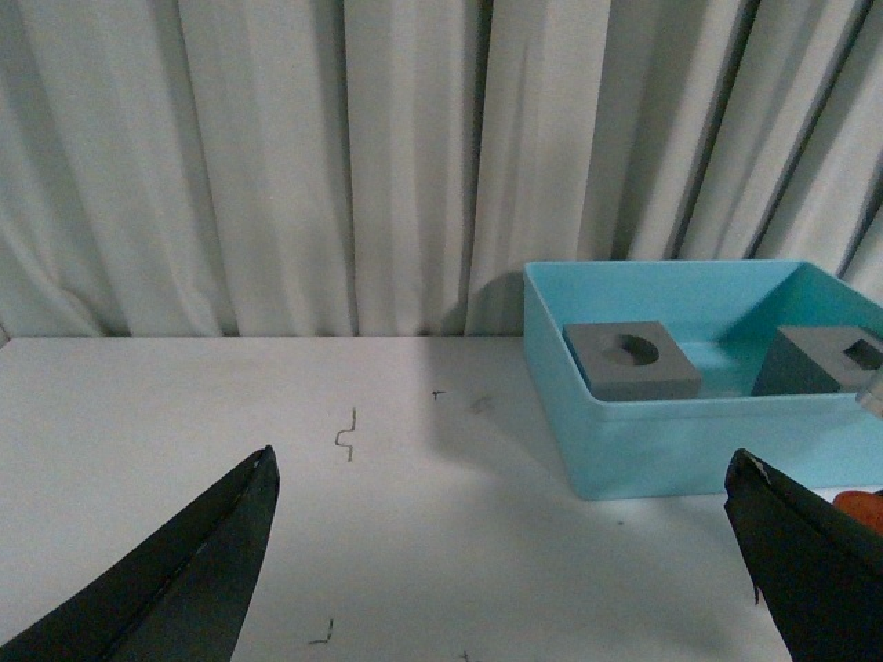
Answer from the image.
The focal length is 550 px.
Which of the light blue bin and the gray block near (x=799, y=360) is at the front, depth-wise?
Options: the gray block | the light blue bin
the gray block
